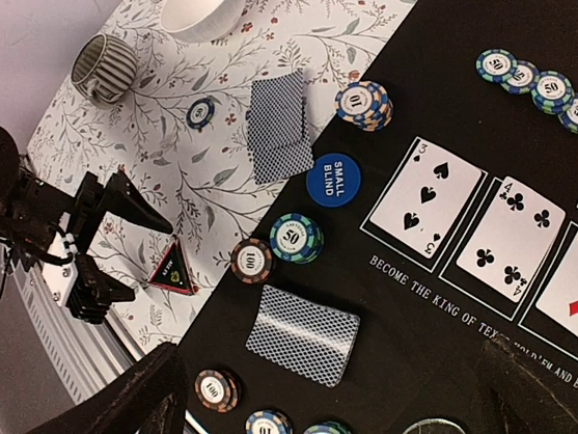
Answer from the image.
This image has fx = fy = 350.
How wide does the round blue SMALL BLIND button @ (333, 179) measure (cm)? 4.8
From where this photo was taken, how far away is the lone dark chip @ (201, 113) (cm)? 39.0
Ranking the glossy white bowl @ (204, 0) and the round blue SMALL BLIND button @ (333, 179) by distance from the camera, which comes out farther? glossy white bowl
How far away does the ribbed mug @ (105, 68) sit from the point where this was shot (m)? 0.396
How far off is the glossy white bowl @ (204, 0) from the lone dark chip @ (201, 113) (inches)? 6.6
